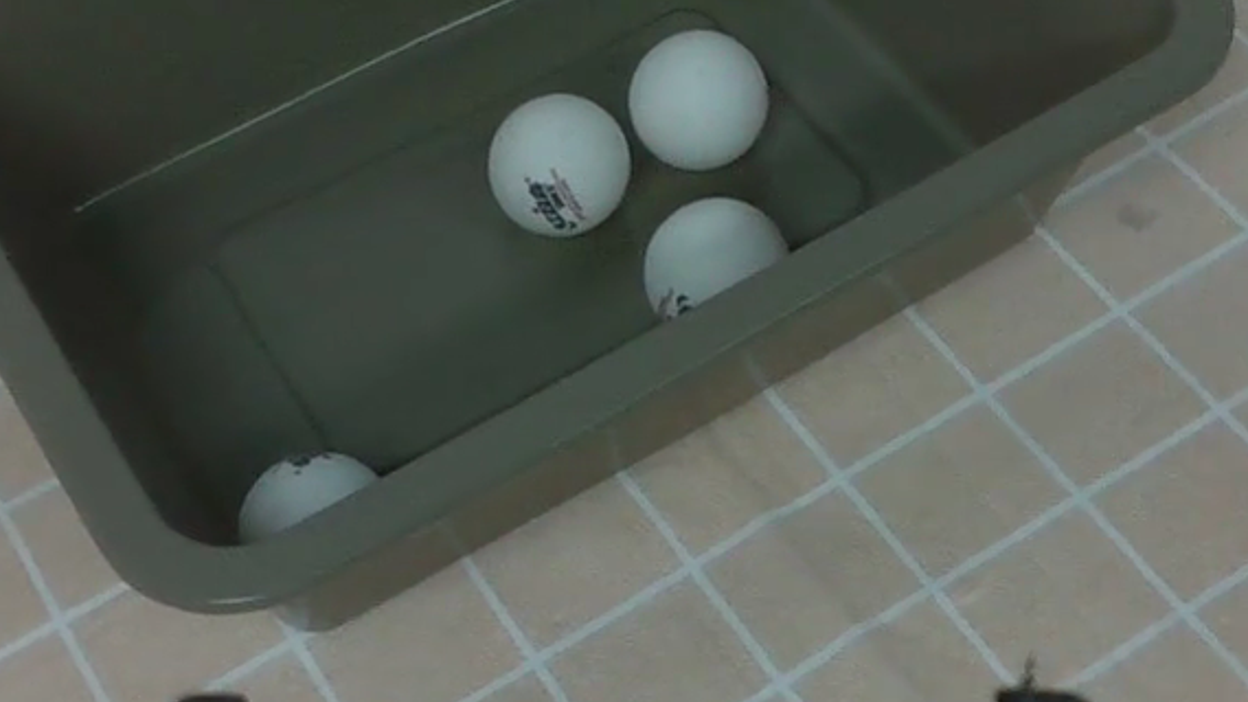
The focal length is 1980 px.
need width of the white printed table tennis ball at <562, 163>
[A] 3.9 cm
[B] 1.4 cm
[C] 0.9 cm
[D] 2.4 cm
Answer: [A]
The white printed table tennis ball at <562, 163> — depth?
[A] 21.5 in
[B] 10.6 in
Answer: [A]
